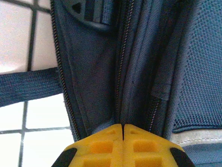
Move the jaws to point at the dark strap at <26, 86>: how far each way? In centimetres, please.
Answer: left by 7.4 / up by 1.5
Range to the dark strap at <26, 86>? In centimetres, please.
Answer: 11.5
